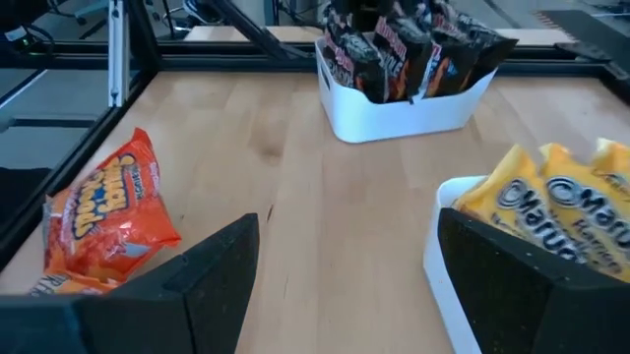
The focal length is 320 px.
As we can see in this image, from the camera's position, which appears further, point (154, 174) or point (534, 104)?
point (534, 104)

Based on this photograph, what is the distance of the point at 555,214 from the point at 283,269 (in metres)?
0.207

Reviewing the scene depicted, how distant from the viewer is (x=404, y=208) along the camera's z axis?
1.063 feet

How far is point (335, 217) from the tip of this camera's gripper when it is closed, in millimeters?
209

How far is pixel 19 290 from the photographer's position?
0.267m

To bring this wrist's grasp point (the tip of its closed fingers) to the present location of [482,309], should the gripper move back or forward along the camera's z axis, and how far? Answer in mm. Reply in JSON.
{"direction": "back", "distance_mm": 27}

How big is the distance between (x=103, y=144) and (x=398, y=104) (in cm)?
36.5

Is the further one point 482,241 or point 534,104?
point 534,104

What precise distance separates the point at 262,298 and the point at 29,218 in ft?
0.834

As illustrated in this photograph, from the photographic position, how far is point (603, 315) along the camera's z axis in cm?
5.1

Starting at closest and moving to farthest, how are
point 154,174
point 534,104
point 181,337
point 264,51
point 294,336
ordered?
point 181,337, point 294,336, point 154,174, point 534,104, point 264,51

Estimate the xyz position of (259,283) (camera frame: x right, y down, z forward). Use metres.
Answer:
(-0.046, 0.091, 0.269)

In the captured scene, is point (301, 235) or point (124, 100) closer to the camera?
point (301, 235)

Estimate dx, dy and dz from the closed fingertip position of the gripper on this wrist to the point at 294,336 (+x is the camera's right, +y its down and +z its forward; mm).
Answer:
(-25, 103, 129)

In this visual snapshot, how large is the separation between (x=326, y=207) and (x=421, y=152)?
0.470 feet

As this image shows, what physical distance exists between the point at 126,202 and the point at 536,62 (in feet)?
1.979

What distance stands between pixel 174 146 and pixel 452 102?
34.1 cm

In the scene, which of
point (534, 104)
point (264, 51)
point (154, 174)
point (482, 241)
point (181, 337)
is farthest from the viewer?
point (264, 51)

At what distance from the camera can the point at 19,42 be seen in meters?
0.529

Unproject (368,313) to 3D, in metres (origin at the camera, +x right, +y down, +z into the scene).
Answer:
(0.043, 0.109, 0.251)

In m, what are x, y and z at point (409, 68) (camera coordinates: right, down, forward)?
(0.101, -0.113, 0.335)

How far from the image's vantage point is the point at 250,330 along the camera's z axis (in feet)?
0.794

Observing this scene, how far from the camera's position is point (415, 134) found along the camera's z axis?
1.312ft

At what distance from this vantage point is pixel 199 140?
405mm

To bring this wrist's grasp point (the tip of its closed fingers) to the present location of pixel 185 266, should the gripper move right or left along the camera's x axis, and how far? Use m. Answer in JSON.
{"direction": "left", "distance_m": 0.038}

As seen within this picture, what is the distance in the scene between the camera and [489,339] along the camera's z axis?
0.080 metres

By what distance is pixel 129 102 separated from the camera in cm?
46.3
